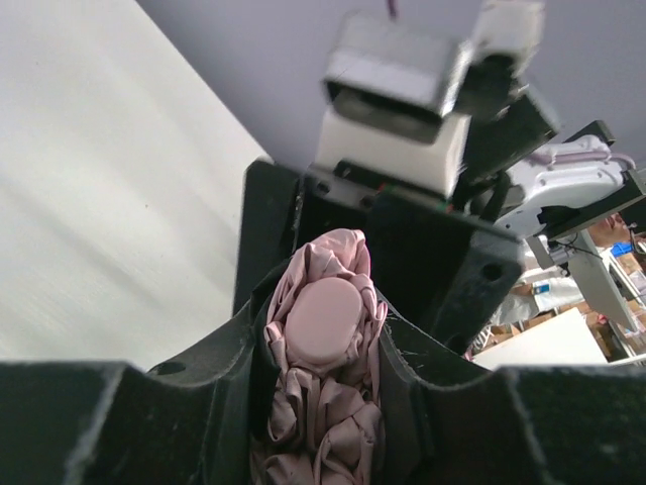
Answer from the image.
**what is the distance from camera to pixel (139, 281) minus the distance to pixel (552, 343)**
-2771 millimetres.

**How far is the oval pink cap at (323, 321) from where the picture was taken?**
103 millimetres.

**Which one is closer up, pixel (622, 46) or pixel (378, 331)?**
Pixel (378, 331).

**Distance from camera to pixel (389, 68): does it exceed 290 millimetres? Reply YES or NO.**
NO.

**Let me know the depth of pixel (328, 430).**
95 millimetres.

